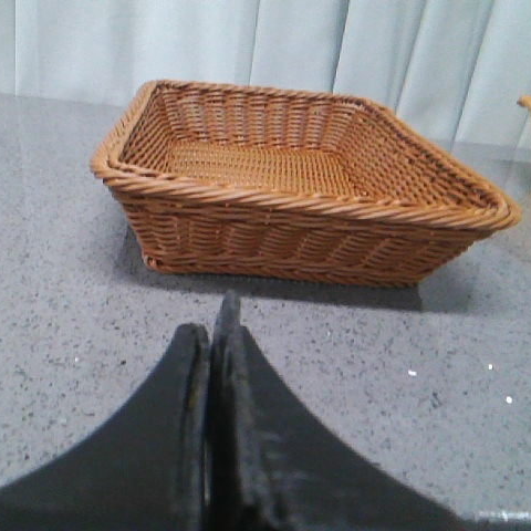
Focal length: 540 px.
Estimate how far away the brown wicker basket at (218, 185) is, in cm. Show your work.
Actual size ≈ 23.0 cm
Edges: (93, 171), (508, 198)
Apparent size = √((508 − 93)² + (198 − 171)²) = 416 px
Depth = focal length × actual size / apparent size = 540 × 23.0 / 416 = 29.9 cm
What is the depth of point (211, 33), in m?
0.721
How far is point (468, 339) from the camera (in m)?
0.296
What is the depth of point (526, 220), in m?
0.491
